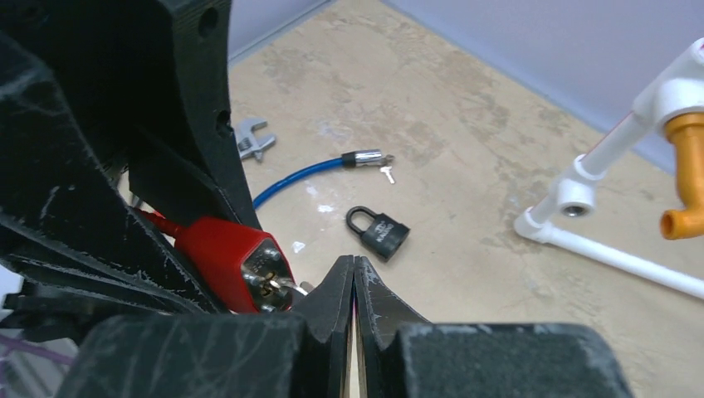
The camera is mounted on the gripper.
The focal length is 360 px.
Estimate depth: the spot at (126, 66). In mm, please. approximately 93 millimetres
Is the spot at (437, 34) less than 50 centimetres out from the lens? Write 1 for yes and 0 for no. 0
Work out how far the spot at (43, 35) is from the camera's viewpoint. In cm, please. approximately 6.6 centimetres
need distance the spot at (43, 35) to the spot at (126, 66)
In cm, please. approximately 2.7 centimetres
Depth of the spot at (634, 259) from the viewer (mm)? approximately 507 millimetres
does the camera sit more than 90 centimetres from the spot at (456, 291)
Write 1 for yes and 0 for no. 0
